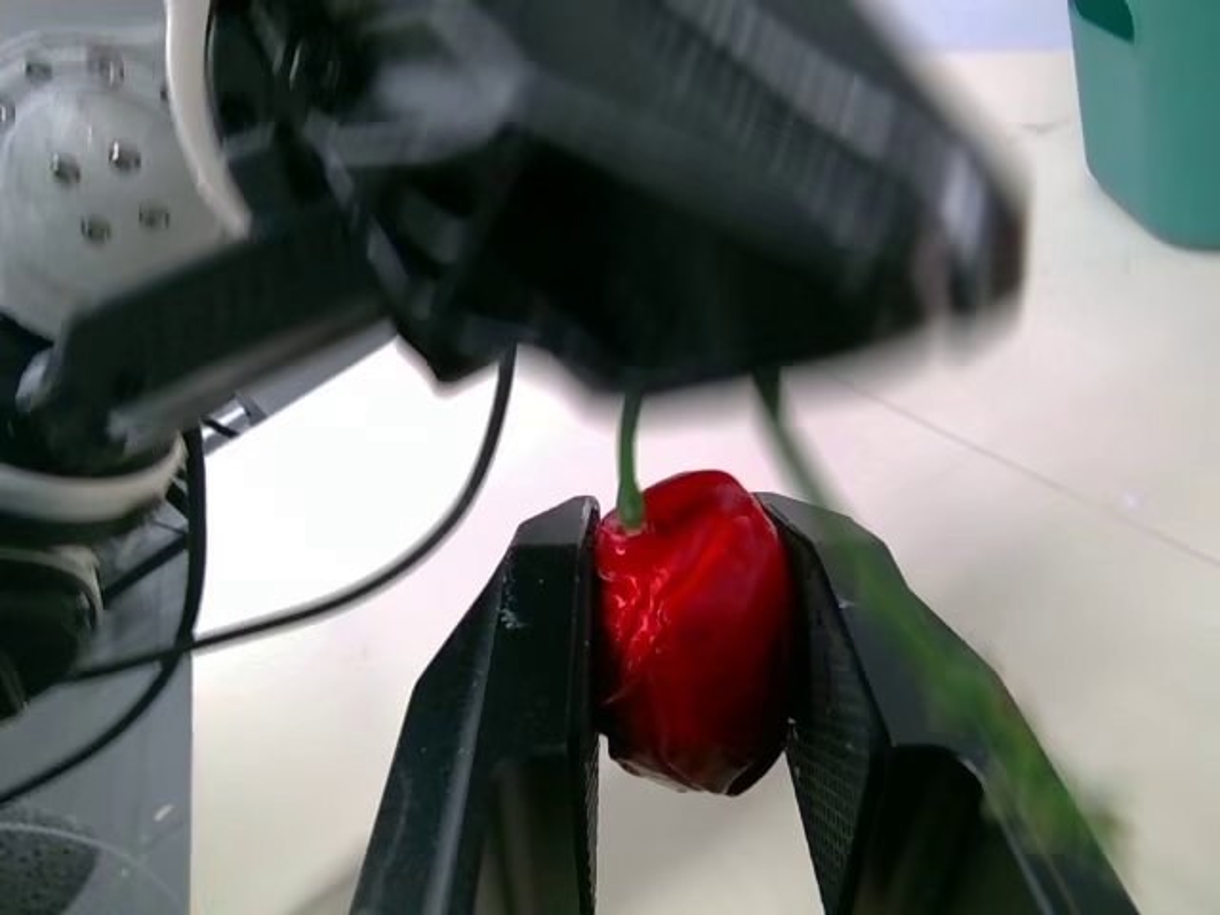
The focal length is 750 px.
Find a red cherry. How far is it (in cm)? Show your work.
Location: (691, 620)
Edge pixels: (694, 471), (694, 790)
Apparent size = 790 - 471 = 319 px
Real size ≈ 3.2 cm
Depth = focal length * real size / apparent size = 750 * 3.2 / 319 = 7.5 cm
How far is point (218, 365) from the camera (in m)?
0.094
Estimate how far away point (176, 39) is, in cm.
10.0
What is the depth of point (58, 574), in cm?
19.6
